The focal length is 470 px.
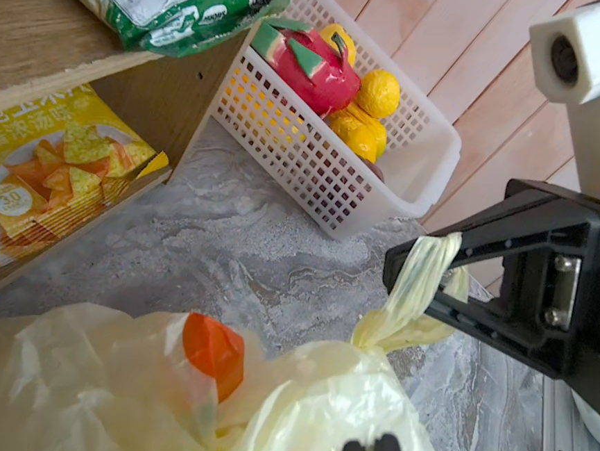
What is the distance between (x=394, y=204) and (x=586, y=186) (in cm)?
21.2

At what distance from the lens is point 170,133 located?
1.277ft

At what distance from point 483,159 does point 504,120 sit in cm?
5.9

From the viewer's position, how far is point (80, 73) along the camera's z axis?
20.4 centimetres

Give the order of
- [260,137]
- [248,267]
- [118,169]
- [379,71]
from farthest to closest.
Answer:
1. [379,71]
2. [260,137]
3. [248,267]
4. [118,169]

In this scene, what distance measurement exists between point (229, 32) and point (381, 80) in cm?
35.2

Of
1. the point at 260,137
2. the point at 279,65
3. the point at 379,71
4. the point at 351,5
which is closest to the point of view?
the point at 260,137

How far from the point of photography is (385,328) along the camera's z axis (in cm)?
17.8

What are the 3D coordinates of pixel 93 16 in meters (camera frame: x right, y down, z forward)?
(-0.091, -0.089, 0.220)

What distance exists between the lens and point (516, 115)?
1.848ft

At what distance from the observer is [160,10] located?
20.4 centimetres

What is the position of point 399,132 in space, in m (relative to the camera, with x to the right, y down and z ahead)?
(0.139, -0.119, 0.614)

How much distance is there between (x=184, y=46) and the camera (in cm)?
21.5

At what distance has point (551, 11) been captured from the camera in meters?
0.495

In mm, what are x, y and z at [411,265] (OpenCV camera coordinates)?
(43, 14, 174)

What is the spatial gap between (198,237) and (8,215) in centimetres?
14.0

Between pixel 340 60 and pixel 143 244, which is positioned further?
pixel 340 60

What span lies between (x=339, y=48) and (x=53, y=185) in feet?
1.032

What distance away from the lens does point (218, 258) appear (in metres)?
0.405

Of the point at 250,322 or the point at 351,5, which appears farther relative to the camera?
the point at 351,5

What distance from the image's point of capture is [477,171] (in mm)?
618

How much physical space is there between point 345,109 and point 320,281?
8.83 inches
